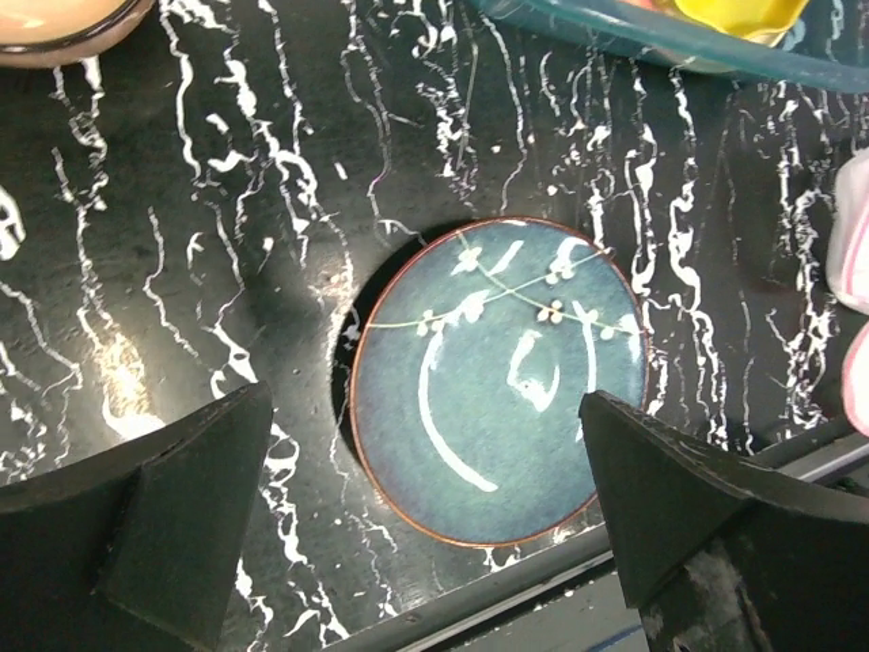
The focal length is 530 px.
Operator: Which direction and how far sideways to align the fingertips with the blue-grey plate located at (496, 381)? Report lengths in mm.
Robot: Close to 41 mm to the right.
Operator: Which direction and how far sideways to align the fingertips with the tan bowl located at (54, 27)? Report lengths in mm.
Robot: Close to 145 mm to the left.
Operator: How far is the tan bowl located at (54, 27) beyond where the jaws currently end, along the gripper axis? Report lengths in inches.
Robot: Approximately 5.3 in.
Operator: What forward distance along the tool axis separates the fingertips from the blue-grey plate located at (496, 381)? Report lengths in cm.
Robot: 12.0 cm.
